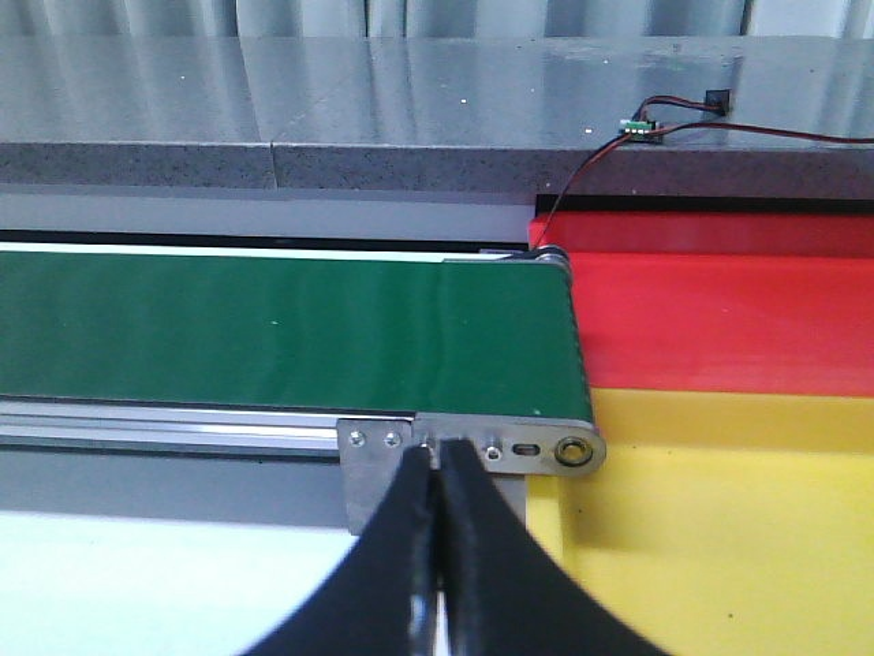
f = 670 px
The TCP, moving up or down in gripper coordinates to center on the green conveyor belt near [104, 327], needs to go 62 millimeters down.
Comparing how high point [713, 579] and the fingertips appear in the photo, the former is lower.
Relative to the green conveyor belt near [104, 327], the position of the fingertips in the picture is lower.
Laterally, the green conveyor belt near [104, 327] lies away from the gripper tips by 178 millimeters to the left.
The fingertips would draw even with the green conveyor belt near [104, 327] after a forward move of 234 millimeters.
